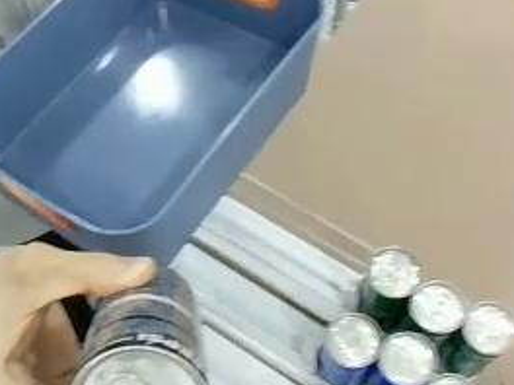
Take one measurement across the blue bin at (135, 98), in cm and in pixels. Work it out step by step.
Actual size ≈ 20.7 cm
Edges: (51, 6), (248, 162)
Apparent size = √((248 - 51)² + (162 - 6)²) = 251 px
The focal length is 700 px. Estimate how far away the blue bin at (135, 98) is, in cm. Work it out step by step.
Depth = focal length · actual size / apparent size = 700 · 20.7 / 251 = 57.7 cm
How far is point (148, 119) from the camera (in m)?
0.605
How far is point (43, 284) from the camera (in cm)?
35.8
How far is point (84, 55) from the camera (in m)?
0.612
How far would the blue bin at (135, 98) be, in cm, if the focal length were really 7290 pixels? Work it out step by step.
Depth = focal length · actual size / apparent size = 7290 · 20.7 / 251 = 601.2 cm
